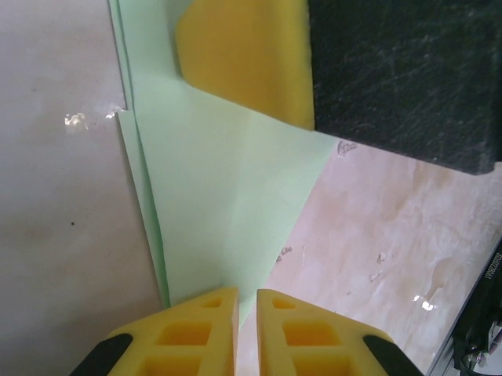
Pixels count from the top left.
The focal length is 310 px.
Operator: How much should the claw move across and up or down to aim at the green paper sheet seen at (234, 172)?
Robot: Left by 0.5 cm, up by 3.5 cm
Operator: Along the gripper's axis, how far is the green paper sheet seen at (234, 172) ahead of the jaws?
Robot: ~1.8 cm
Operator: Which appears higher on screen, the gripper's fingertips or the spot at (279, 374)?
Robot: The gripper's fingertips
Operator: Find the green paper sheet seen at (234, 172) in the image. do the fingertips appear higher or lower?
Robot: Lower
